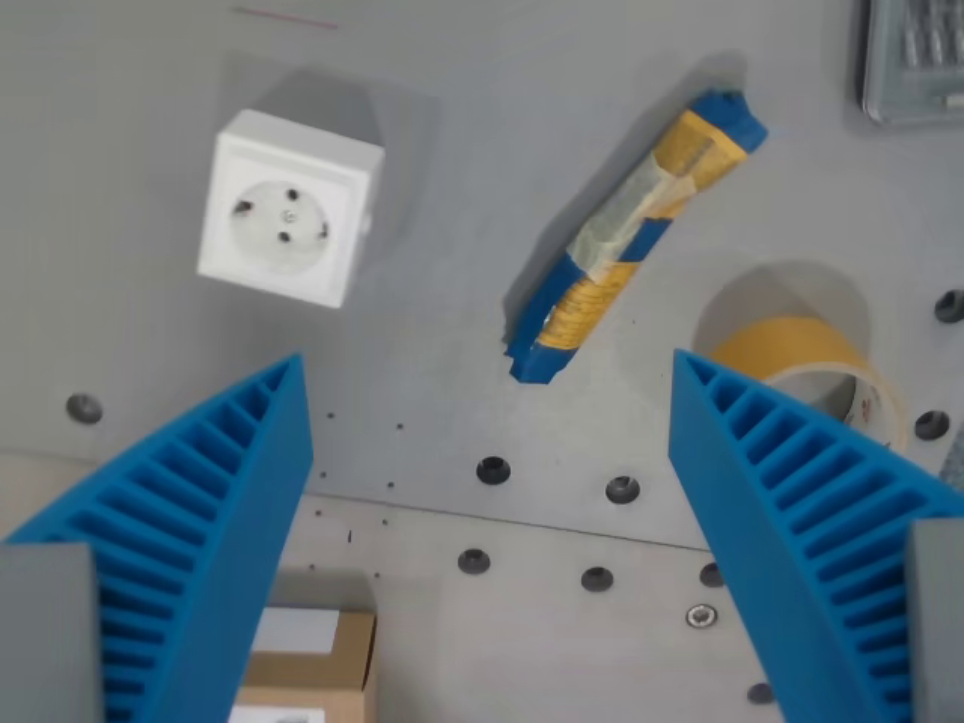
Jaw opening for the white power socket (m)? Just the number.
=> 0.066
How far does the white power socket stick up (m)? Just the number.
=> 0.051
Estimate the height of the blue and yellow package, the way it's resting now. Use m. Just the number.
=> 0.038
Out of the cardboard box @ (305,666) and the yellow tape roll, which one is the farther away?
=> cardboard box
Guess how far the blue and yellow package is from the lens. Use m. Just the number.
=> 0.373
